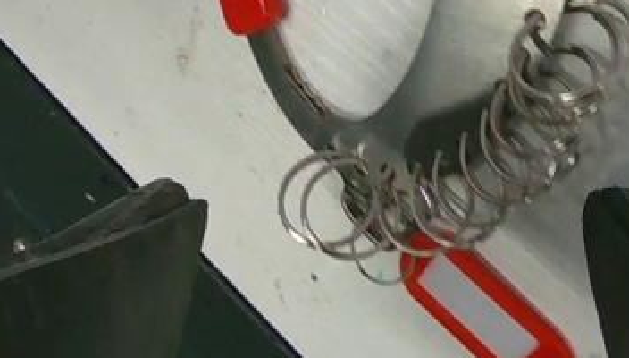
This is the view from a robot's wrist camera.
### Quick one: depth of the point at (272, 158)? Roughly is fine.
21 centimeters

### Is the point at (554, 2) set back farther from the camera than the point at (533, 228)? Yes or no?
no

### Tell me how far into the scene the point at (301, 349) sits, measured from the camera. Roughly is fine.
24 centimeters

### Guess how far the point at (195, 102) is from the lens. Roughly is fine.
22 centimeters

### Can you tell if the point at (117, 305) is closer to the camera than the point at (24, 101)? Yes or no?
yes

